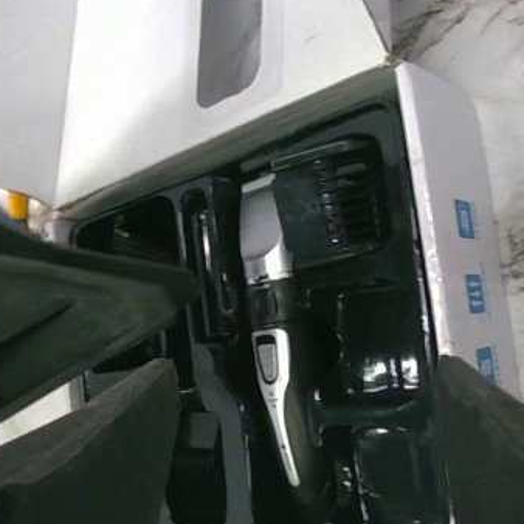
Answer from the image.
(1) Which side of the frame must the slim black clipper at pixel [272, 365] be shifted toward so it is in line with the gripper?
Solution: right
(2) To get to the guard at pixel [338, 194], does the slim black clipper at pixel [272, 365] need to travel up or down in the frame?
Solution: up
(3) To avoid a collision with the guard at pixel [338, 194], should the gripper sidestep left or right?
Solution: left
